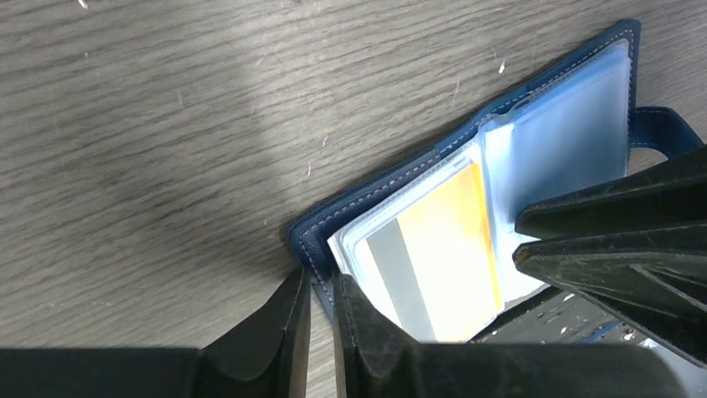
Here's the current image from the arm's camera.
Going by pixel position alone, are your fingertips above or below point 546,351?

Above.

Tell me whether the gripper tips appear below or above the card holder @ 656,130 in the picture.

Below.

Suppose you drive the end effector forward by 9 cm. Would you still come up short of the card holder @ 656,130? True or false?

False.

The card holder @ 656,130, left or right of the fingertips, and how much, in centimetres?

Right 14.8 cm.

